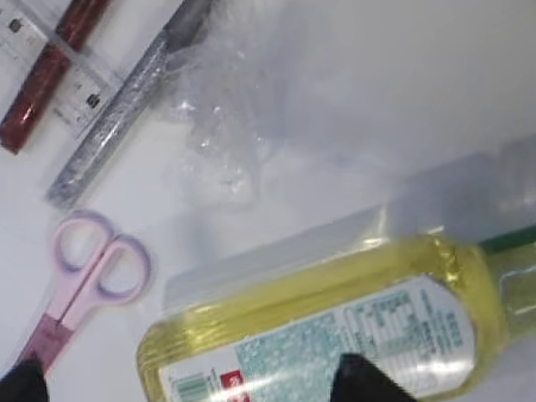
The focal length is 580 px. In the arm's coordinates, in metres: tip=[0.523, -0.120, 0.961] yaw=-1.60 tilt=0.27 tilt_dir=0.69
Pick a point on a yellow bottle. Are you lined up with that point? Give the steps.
Yellow bottle: at (238, 370)
Where the gripper would land: (241, 226)
Offset right in the picture ~ 0.004 m
Offset up in the picture ~ -0.045 m
Picture right, in the arm's axes = (cos(yaw), sin(yaw)) = (cos(-1.60), sin(-1.60)) = (-0.029, -1.000)
Picture up, in the arm's axes = (-sin(yaw), cos(yaw)) = (1.000, -0.029)
Move = offset right * picture right + offset up * picture up = 0.004 * (-0.029, -1.000) + (-0.045) * (1.000, -0.029) = (-0.045, -0.003) m
Target = tip + move = (0.523, -0.120) + (-0.045, -0.003) = (0.478, -0.123) m
Length of the move = sqrt((-0.045)**2 + (-0.003)**2) = 0.045 m
Lined up (within 0.02 m)? 0.045 >= 0.02, so no
